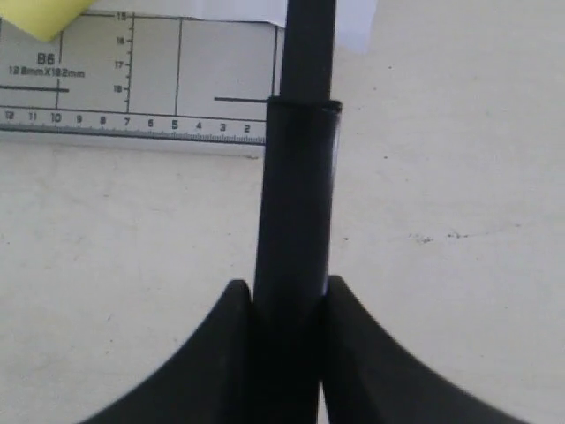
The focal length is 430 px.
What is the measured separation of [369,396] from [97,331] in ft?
0.631

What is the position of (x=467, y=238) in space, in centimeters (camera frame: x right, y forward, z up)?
(8.9, 20.9, -2.1)

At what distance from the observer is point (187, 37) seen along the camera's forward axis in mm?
180

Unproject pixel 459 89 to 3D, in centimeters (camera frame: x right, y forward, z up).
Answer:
(8.5, 20.9, 4.9)

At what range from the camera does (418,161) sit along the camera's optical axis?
0.210m

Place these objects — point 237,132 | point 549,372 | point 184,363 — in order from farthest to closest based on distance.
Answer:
point 549,372
point 237,132
point 184,363

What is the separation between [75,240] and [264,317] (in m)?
0.162

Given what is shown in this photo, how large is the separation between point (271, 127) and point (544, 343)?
190mm

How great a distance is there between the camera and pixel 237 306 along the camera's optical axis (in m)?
0.096

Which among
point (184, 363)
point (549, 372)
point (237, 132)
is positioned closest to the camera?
point (184, 363)

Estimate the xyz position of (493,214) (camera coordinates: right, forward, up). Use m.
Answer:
(0.101, 0.208, -0.010)

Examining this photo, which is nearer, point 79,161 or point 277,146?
point 277,146

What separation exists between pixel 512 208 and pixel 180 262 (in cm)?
16.2

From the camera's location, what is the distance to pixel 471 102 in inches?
8.21

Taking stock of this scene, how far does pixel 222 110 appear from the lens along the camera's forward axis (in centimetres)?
17.9

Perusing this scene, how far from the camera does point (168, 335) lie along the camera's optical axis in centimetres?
21.8

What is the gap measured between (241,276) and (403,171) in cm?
9.4

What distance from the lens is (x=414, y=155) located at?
8.28 inches

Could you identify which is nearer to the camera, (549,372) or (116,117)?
(116,117)

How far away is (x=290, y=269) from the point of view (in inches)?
3.69

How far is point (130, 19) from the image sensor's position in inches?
7.15

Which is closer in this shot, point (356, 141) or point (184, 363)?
point (184, 363)
